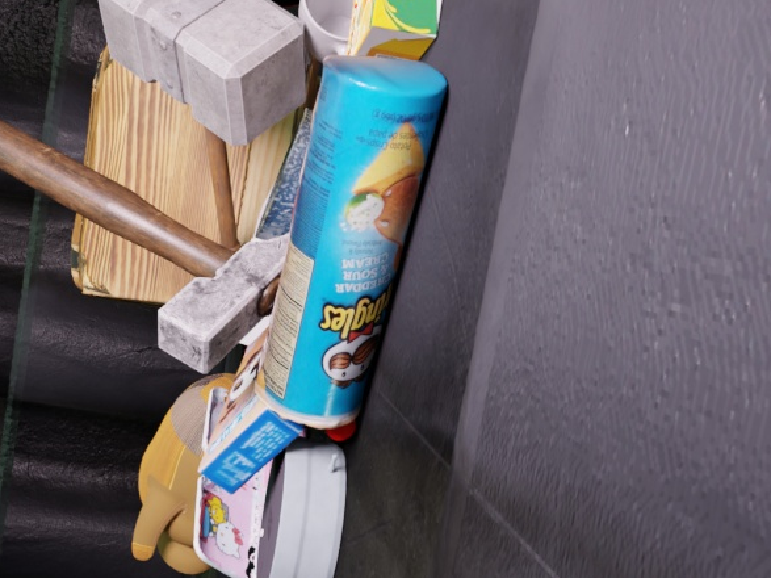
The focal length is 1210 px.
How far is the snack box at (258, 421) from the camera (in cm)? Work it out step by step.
Endpoints: (272, 335), (200, 473)
Actual size ≈ 11.3 cm
Size in pixels = √((272 - 200)² + (473 - 335)²) = 156 px
Depth = focal length × actual size / size in pixels = 1210 × 11.3 / 156 = 87.6 cm
